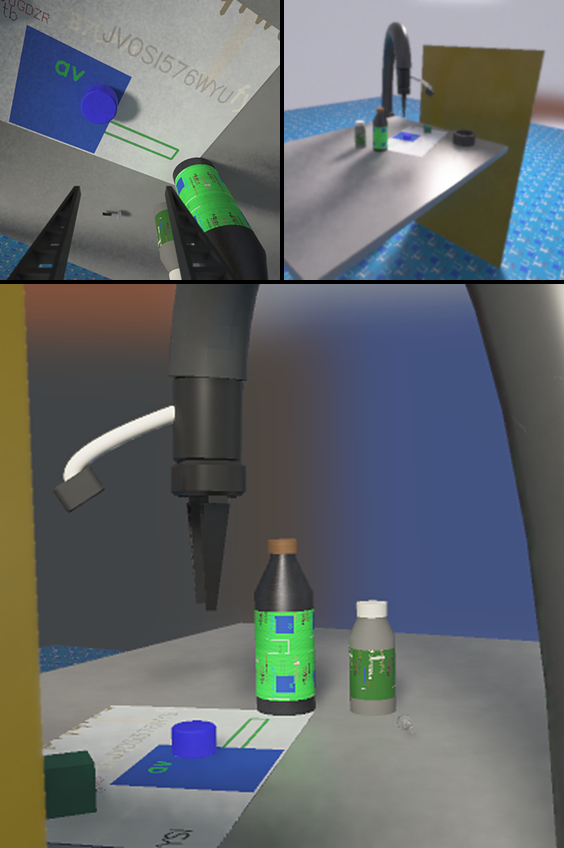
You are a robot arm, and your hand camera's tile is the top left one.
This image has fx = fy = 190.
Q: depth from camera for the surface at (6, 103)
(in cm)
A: Approx. 20.9 cm
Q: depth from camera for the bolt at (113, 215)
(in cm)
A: Approx. 31.2 cm
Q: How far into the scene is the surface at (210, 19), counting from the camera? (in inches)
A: Approx. 7.2 in
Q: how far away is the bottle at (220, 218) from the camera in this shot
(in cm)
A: Approx. 19.0 cm
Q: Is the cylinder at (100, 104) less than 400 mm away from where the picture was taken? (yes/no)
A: Yes
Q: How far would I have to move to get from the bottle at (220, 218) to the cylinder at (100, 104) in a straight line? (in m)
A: Approx. 0.161 m
